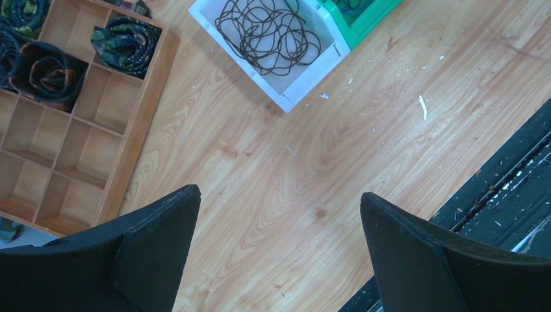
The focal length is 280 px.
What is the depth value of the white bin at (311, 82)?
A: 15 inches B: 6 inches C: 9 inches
A
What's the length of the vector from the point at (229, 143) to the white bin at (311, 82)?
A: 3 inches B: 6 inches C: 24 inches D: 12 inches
B
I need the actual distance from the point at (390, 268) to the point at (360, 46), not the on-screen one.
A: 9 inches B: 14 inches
B
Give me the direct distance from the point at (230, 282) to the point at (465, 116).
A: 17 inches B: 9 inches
A
